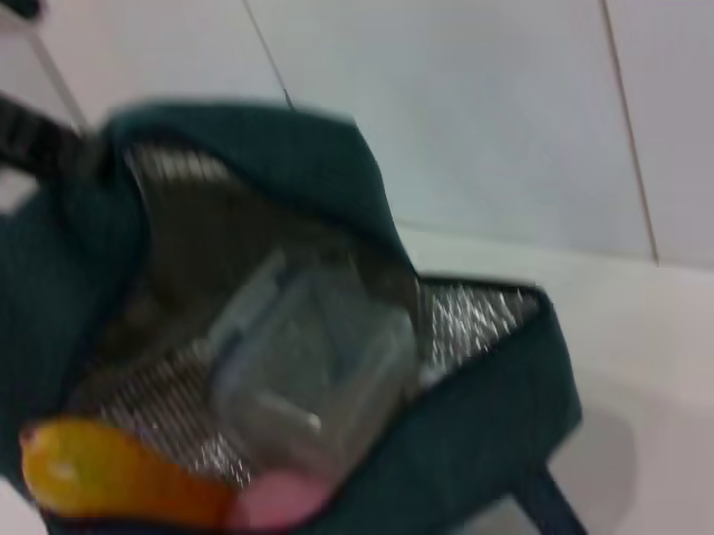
Q1. I'd like to know which is nearer the camera: point (534, 242) or point (663, 336). Return JSON.
A1. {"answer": "point (663, 336)"}

Q2. Range to point (26, 35), in centimeters? No need to be exact. Return JSON.
A2. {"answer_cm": 119}

Q3. How far is point (623, 70) from me, looking through this camera, in centimeters? No need to be exact. Return JSON.
A3. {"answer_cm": 40}

Q4. Where along the depth axis is point (696, 399), counting from the camera, in centimeters? No need to be exact. Return JSON.
A4. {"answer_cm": 39}

Q5. Is the gap between the camera and point (607, 69) smaller than 95 cm? Return JSON.
A5. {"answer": true}

